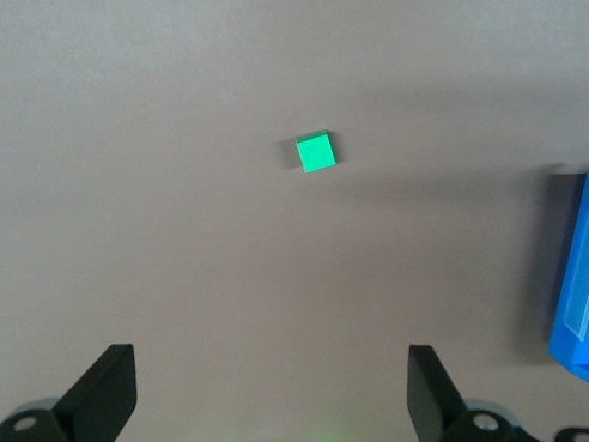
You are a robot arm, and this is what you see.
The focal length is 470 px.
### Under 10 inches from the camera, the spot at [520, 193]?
no

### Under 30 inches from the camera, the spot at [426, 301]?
yes

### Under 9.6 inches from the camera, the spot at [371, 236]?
no

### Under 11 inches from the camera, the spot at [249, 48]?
no

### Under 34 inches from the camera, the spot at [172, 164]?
yes

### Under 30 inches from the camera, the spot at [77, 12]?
yes

